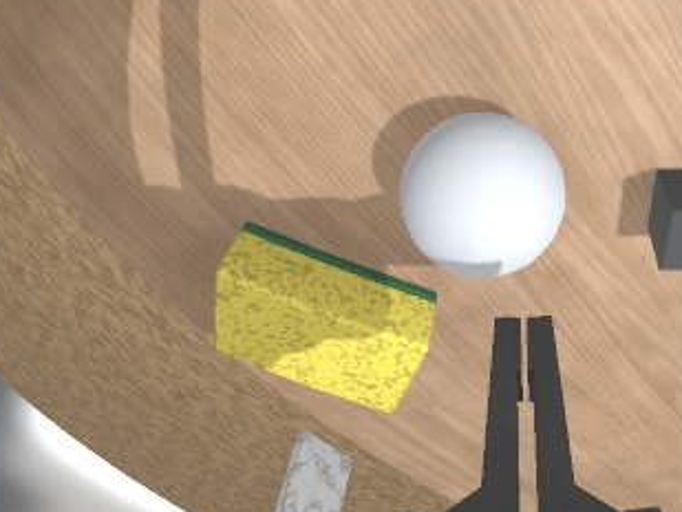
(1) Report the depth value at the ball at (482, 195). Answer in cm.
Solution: About 14.8 cm
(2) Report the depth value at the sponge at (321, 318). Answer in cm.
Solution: About 23.3 cm
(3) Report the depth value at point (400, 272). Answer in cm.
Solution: About 25.1 cm
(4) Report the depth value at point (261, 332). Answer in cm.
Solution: About 25.3 cm
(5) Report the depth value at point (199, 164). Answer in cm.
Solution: About 24.4 cm
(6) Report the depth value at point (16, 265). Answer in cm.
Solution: About 232.4 cm
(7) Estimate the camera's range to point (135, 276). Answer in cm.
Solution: About 199.7 cm
